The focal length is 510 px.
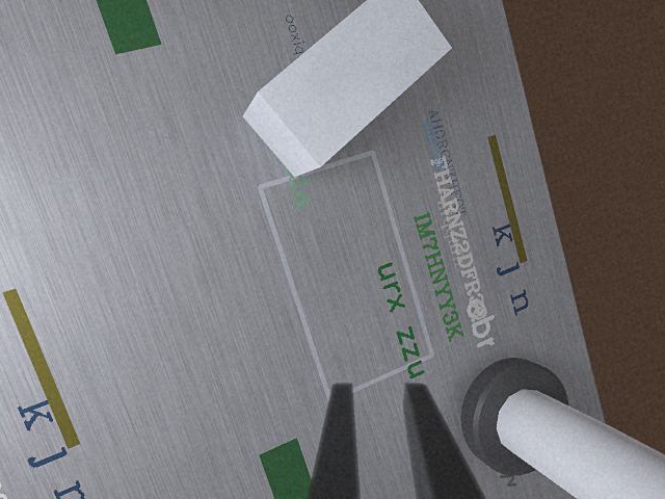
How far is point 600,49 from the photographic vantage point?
1474 mm

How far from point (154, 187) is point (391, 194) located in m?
0.165

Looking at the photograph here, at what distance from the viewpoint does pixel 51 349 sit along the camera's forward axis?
313 millimetres

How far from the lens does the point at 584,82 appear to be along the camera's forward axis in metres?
1.464

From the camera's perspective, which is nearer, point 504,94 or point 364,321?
point 364,321

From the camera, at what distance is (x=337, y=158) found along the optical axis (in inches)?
14.15

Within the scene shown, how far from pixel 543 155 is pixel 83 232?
1377mm

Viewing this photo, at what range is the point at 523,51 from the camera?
4.586ft

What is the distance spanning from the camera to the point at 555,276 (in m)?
0.420

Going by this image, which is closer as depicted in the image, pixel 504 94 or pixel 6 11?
pixel 6 11

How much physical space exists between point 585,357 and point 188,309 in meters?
0.333

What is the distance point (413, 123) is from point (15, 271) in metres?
0.281

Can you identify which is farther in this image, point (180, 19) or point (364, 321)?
point (364, 321)

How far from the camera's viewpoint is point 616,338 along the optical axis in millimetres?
1549

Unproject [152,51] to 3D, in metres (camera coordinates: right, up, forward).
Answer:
(-0.114, 0.125, 0.320)

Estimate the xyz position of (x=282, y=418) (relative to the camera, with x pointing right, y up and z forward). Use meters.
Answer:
(-0.036, -0.119, 0.358)

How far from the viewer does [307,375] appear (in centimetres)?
36.1

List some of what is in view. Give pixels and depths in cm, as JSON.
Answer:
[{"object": "block", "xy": [345, 81], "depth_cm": 28.8}]
